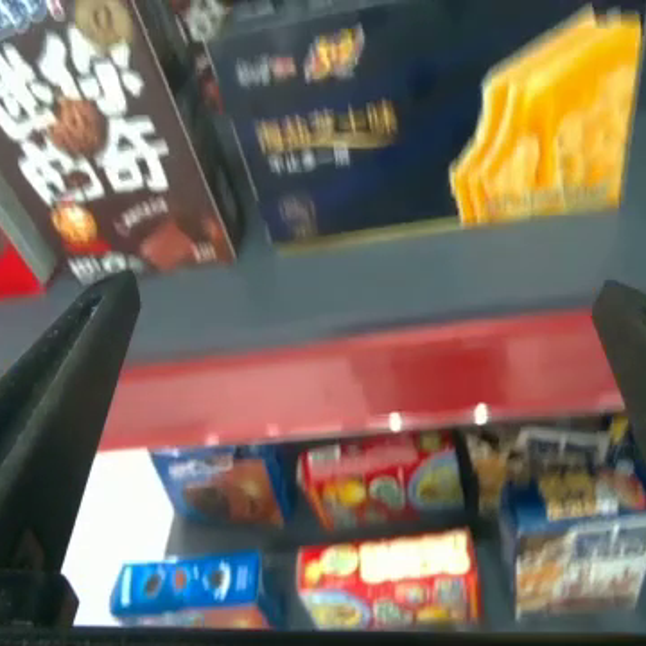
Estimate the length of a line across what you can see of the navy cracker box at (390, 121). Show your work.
True size: about 15.7 cm
Opposite edges: (234, 121), (628, 121)
Apparent size = 628 - 234 = 394 px
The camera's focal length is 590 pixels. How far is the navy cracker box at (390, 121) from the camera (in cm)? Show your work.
Depth = focal length * true size / apparent size = 590 * 15.7 / 394 = 23.5 cm
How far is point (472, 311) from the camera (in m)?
0.231
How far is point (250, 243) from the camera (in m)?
0.293
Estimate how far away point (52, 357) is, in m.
0.099
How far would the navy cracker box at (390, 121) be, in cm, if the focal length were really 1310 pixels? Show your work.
Depth = focal length * true size / apparent size = 1310 * 15.7 / 394 = 52.2 cm
